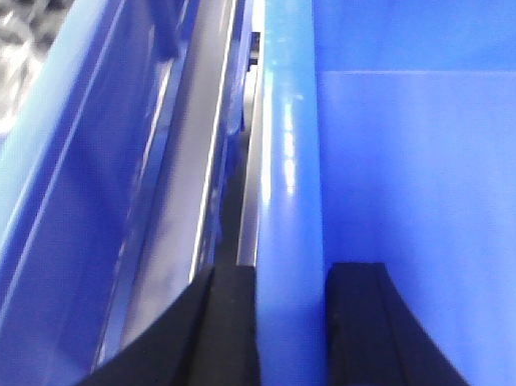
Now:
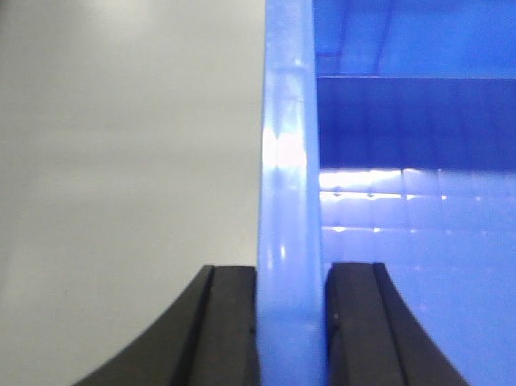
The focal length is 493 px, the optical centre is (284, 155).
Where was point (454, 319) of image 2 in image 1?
[489, 311]
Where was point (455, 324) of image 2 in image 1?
[490, 316]
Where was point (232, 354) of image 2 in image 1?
on the gripper
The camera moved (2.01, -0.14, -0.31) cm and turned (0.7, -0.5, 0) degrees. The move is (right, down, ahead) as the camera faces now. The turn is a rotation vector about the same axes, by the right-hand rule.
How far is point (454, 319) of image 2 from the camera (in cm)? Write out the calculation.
In image 1: (489, 311)
Lens distortion: small
With the camera's turn undone = (489, 311) rotated by (-0.7, 0.5, 0) degrees = (495, 318)
Disparity in x = 495 - 454 = 41 px
Pixels from centre = 495 - 284 = 211 px
Depth = (focal length · move right - pixels from centre · move ahead) / disparity = (493 · 2.01 - 211 · (-0.31)) / 41 = (990.93 - (-65.41)) / 41 = 1056.34 / 41 = 25.8 cm
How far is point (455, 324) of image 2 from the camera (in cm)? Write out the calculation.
In image 1: (490, 316)
Lens distortion: small
With the camera's turn undone = (490, 316) rotated by (-0.7, 0.5, 0) degrees = (496, 323)
Disparity in x = 496 - 455 = 41 px
Pixels from centre = 496 - 284 = 212 px
Depth = (focal length · move right - pixels from centre · move ahead) / disparity = (493 · 2.01 - 212 · (-0.31)) / 41 = (990.93 - (-65.72)) / 41 = 1056.65 / 41 = 25.8 cm
